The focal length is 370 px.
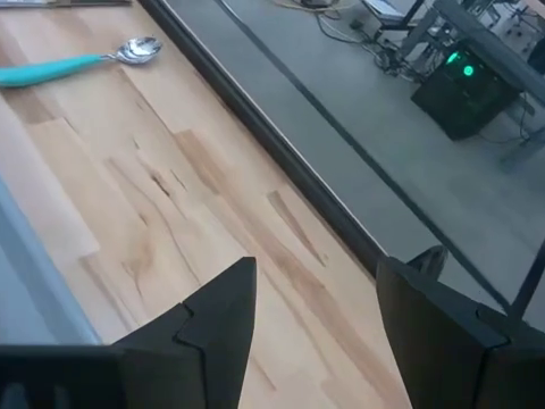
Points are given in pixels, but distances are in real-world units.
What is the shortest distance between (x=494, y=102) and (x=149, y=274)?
8.765ft

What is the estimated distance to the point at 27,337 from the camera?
262 mm

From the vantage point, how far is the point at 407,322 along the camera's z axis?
8.5 centimetres

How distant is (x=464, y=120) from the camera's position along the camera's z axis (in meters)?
2.509

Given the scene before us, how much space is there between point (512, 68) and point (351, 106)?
3.445ft

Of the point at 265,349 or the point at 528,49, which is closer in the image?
the point at 265,349

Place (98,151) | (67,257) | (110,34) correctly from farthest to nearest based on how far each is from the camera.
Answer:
(110,34), (98,151), (67,257)

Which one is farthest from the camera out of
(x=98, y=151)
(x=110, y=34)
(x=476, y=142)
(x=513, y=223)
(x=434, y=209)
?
(x=476, y=142)

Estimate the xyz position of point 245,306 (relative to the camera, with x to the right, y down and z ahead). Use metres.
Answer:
(-0.006, 0.024, 0.087)

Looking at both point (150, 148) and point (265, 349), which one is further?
point (150, 148)

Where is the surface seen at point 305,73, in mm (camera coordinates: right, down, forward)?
(213, -826, 2327)

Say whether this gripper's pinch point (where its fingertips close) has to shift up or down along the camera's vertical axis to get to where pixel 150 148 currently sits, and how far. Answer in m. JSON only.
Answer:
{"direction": "up", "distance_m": 0.080}

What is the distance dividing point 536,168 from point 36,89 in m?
3.447

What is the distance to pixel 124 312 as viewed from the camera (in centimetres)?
29.9

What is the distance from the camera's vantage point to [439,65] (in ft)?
8.186

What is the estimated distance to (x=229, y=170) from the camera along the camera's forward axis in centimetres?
42.8

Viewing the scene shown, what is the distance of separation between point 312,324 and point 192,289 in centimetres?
12.2

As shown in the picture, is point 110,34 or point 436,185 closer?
point 110,34

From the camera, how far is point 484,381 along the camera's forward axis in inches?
2.28

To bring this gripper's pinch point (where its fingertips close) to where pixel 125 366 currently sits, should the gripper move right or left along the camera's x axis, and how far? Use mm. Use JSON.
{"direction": "left", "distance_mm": 28}

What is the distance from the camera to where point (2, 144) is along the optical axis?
33.8 cm

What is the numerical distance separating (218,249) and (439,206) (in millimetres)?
2002

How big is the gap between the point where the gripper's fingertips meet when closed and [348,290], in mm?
308

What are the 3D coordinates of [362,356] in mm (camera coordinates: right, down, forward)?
(90, 150, 362)

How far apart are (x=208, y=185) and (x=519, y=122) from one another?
3.113 m

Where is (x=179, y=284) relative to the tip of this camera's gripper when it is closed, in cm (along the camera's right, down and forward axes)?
(-9.6, 5.2, 22.2)

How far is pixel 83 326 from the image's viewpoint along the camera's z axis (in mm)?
270
